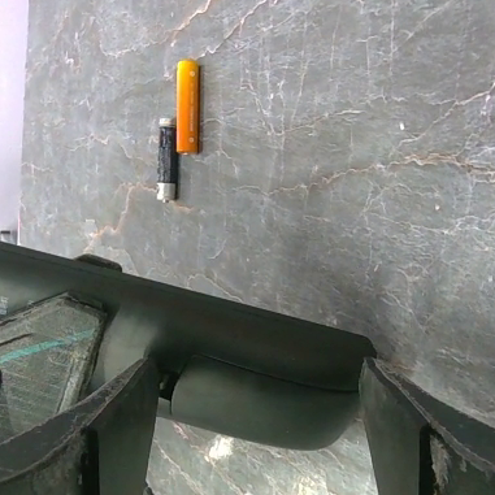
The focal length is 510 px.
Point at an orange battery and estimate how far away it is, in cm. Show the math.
Position in the image: (187, 77)
Opposite edges: (187, 60), (187, 152)
Size in pixels = 152 - 60 = 92 px
True size ≈ 4.3 cm
Distance = focal length × true size / size in pixels = 510 × 4.3 / 92 = 23.8 cm
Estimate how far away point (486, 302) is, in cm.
14.1
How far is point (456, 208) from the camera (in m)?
0.146
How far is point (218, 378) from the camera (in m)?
0.145
